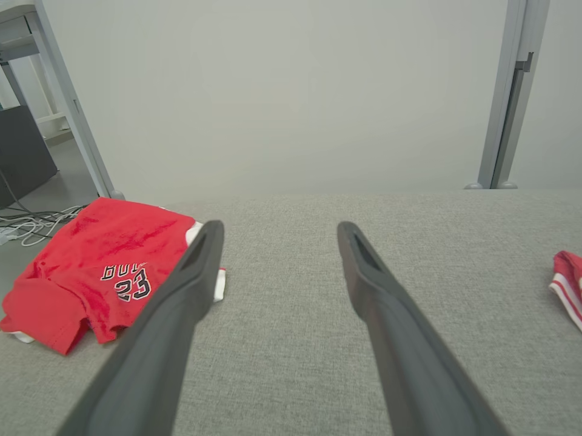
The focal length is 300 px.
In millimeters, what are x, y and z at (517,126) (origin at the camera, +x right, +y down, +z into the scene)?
(464, -188, 590)

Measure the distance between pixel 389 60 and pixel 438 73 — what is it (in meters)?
0.10

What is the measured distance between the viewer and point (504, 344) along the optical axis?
19.0cm

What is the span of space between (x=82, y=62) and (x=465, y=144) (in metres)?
0.92

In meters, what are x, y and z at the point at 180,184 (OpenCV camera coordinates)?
(-0.309, -0.094, 0.829)

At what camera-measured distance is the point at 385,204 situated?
1.241 ft

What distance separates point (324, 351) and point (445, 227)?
194 millimetres

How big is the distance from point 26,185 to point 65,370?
6.271ft

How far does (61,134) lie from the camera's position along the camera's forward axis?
2.65 m

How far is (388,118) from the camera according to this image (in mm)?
629

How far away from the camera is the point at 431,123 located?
2.025 feet

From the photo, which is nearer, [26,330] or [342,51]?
[26,330]

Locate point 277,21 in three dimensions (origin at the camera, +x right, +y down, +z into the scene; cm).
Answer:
(-2.6, -39.3, 57.5)

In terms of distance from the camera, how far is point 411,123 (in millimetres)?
625

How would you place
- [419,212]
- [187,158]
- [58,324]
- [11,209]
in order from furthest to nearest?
[11,209], [187,158], [419,212], [58,324]

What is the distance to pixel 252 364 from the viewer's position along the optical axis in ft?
0.67

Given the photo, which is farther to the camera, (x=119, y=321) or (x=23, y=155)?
(x=23, y=155)

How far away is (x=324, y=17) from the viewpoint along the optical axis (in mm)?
556

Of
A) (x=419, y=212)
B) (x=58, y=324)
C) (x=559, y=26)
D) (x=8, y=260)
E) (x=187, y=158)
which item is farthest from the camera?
(x=8, y=260)

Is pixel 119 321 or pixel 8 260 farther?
pixel 8 260

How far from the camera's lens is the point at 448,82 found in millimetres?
570

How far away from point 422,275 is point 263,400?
0.16 meters

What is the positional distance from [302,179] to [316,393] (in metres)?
0.60
